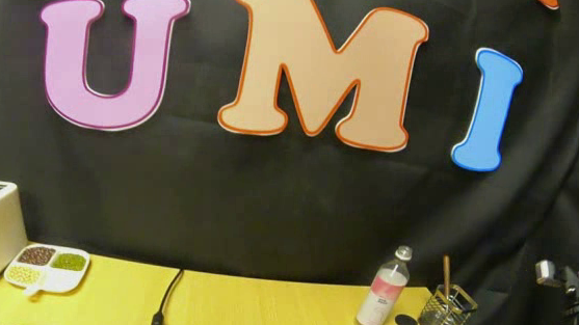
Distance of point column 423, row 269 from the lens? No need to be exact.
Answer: 70 centimeters
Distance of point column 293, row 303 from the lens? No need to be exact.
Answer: 59 centimeters
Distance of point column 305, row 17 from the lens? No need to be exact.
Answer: 52 centimeters
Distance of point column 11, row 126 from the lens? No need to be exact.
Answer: 49 centimeters
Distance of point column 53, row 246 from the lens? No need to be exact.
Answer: 55 centimeters
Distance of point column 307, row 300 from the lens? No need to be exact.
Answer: 61 centimeters
